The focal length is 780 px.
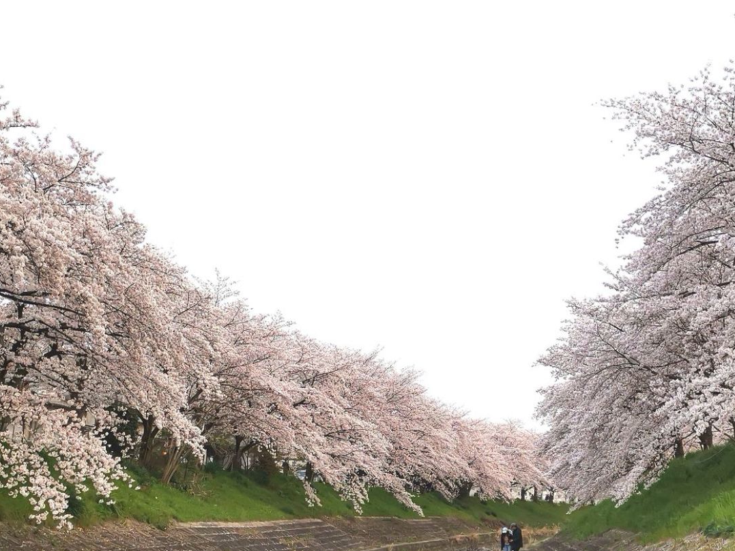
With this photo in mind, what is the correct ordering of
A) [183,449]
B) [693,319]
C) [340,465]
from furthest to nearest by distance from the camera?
1. [340,465]
2. [183,449]
3. [693,319]

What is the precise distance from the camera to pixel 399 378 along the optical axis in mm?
57464

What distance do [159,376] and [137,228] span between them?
311 cm

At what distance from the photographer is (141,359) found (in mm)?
15825

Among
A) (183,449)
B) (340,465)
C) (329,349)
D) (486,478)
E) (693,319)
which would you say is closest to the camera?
(693,319)

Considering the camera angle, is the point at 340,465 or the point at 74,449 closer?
the point at 74,449

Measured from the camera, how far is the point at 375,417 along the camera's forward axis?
160 feet

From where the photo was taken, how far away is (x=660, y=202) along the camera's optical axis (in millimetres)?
17419

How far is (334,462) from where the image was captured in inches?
1490

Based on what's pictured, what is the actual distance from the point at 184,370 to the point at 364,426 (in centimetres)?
2079

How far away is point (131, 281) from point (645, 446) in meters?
14.3

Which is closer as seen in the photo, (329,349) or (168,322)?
(168,322)

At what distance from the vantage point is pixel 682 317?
17866 mm

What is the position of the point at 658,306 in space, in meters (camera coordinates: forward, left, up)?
(18.11, -6.87, -0.74)

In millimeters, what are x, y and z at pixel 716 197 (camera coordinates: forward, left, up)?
(16502, -7460, 1659)

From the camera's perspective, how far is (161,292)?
1640cm

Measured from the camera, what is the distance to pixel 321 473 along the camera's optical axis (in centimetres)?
3697

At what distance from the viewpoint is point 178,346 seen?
16.2m

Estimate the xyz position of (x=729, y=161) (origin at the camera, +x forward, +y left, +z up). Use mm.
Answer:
(15921, -7454, 2343)

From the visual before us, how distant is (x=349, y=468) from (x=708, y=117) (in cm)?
2709

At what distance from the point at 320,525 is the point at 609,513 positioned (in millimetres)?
14724

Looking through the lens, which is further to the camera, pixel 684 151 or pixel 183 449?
pixel 183 449

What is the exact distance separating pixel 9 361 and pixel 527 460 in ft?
216
